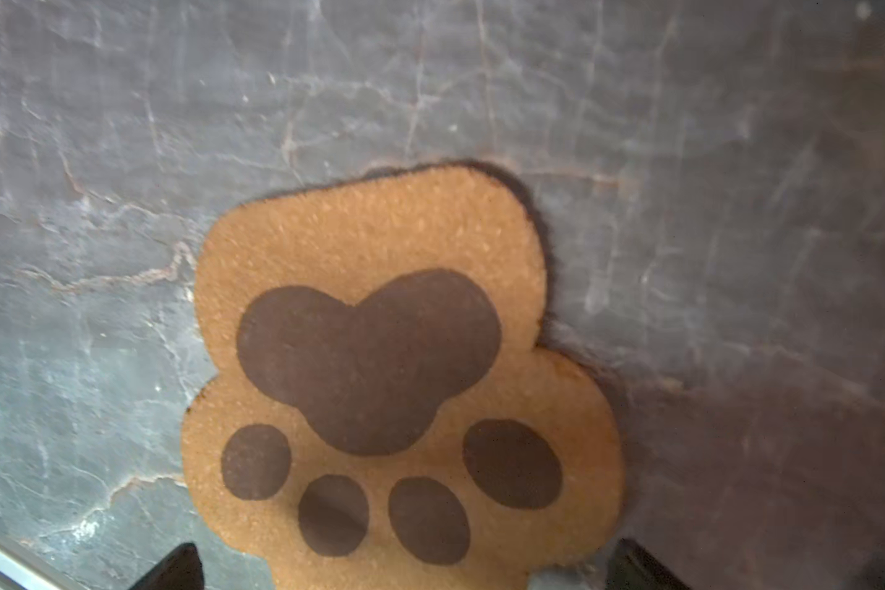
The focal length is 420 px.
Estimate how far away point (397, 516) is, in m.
0.11
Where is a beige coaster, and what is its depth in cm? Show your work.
Pixel: (401, 449)
Opposite edges: (184, 464), (597, 388)
Size in the image = sqrt((597 - 184)^2 + (464 - 388)^2) = 420 px
Actual size: about 11.5 cm
Distance from the camera = focal length * actual size / size in the image = 420 * 11.5 / 420 = 11.5 cm
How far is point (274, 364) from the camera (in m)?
0.11
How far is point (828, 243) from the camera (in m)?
0.08
